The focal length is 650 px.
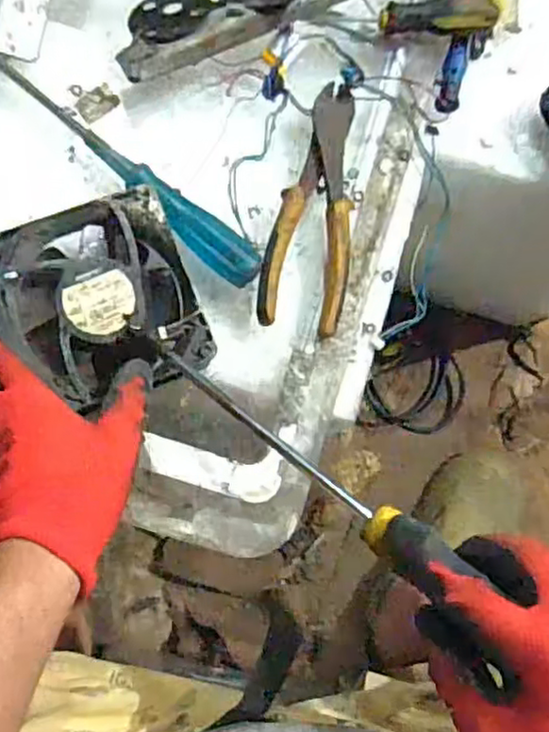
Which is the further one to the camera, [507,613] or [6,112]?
[6,112]

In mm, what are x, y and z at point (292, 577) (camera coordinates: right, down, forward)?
(22, 253, 746)

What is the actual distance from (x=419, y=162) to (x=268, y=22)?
0.141 m

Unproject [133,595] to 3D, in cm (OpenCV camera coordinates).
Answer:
(-16.7, 27.3, 72.8)

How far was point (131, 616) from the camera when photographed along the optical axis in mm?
723

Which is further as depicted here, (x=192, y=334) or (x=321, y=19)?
(x=321, y=19)

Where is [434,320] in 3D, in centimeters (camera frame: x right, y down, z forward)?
(18.1, -4.6, 79.4)

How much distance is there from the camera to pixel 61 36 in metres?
0.483

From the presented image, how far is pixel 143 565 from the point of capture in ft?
2.395

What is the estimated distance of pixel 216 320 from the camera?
1.571 ft

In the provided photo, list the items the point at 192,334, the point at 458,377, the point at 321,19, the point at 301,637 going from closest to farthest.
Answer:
the point at 192,334 < the point at 321,19 < the point at 301,637 < the point at 458,377

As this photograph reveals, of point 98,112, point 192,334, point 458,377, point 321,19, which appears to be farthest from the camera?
point 458,377

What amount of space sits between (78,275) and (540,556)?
0.310 metres

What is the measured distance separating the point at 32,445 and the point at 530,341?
66.2cm

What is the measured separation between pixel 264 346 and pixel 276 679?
0.440 metres

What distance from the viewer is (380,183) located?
51.5cm

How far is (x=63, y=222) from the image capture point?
427 millimetres

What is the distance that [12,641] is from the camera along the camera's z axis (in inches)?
11.11

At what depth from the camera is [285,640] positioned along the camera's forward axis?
0.726 metres

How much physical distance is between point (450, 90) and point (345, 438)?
377mm

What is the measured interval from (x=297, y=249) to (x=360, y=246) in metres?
0.046

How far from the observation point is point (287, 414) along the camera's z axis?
0.473 meters

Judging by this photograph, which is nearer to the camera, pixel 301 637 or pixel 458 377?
pixel 301 637
